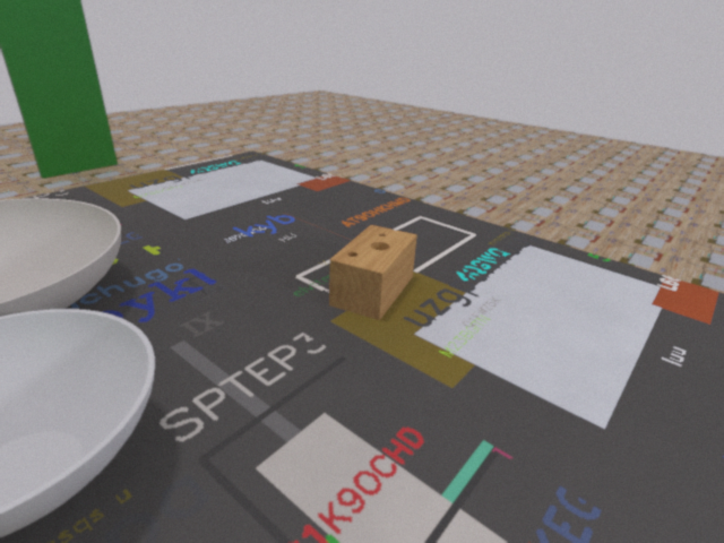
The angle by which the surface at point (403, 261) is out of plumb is 0 degrees.
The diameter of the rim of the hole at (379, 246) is 1.4 centimeters.
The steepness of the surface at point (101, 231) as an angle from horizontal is 57 degrees.
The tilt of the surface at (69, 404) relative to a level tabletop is 42 degrees.
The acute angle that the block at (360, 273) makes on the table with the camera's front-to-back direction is 24 degrees.
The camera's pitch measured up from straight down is 61 degrees.
